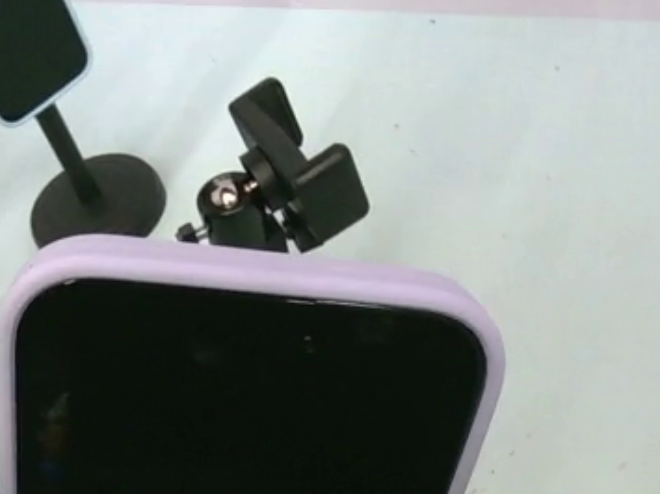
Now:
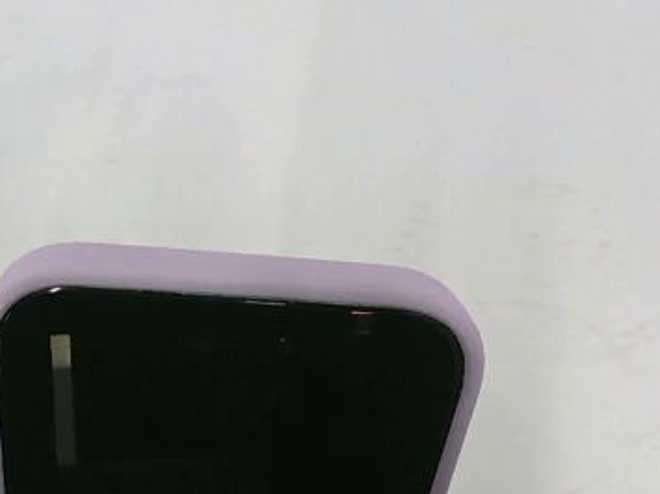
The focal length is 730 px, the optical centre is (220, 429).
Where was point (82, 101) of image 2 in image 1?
[482, 188]
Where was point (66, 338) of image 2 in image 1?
moved
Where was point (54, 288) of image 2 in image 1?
moved
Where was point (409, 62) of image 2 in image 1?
out of view
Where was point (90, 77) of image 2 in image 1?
[491, 171]
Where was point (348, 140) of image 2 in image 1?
out of view
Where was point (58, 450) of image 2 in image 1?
moved
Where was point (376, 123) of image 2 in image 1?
out of view
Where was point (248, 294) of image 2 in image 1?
moved
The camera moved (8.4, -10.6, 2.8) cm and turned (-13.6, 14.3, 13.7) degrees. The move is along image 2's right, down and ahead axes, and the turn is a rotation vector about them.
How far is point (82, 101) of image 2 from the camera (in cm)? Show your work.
In image 1: (482, 188)
Lens distortion: small
Without the rotation = (482, 188) rotated by (13.6, -14.3, -13.7) degrees = (220, -46)
Parallax in y = -46 − 101 = -147 px
Pixels from centre = -46 − 429 = -475 px
Depth = (focal length × move down − pixels from centre × move ahead) ÷ parallax = (730 × (-10.6) − (-475) × 2.8) ÷ (-147) = (-7738 − (-1330)) ÷ (-147) = -6408 ÷ (-147) = 43.6 cm
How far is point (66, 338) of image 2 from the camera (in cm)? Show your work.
In image 1: it moved, so can't triangulate
Depth by eye ≈ 10.2 cm
